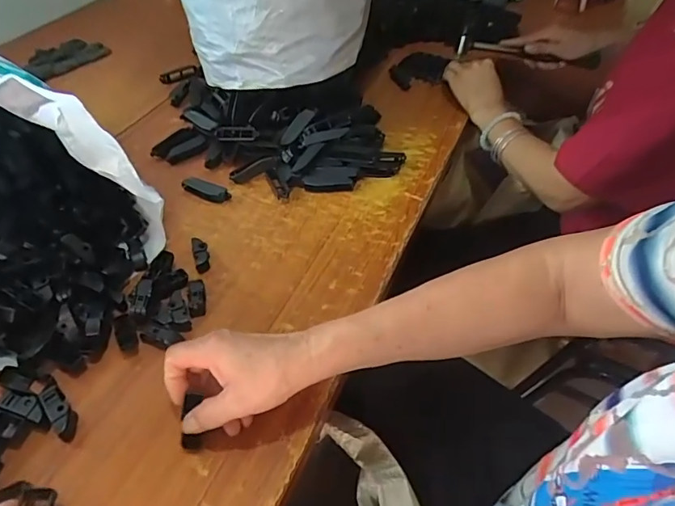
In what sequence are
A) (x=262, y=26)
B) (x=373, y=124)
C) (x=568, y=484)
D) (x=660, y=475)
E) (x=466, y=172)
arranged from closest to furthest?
1. (x=660, y=475)
2. (x=568, y=484)
3. (x=262, y=26)
4. (x=373, y=124)
5. (x=466, y=172)

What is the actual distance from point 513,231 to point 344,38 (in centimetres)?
45.9

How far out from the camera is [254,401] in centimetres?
36.1

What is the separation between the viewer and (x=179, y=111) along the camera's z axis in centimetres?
77.4

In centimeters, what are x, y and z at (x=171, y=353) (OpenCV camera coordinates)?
(-14.0, 8.5, 38.1)

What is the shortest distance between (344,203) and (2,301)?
40.6 centimetres

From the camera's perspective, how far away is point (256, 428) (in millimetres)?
407

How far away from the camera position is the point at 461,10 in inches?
41.35

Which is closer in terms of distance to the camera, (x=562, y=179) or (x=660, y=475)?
(x=660, y=475)

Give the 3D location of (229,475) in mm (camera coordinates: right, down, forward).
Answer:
(-90, 186, 383)

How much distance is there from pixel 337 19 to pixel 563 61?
410mm

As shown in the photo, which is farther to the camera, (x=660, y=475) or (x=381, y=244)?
(x=381, y=244)

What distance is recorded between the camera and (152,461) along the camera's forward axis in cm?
38.8

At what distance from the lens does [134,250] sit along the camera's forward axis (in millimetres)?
552

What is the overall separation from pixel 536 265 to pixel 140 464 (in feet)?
1.21

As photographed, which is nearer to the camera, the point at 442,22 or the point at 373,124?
the point at 373,124

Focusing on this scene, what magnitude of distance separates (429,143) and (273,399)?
1.577 ft

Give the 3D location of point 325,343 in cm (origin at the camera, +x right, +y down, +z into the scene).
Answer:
(-1.0, 7.2, 37.4)

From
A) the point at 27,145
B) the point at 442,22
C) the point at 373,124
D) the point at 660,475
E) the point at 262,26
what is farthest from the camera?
the point at 442,22

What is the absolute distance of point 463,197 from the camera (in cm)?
85.7

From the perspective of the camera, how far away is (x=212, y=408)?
14.50 inches

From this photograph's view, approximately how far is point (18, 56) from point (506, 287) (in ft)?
3.54

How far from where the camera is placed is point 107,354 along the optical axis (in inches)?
17.99
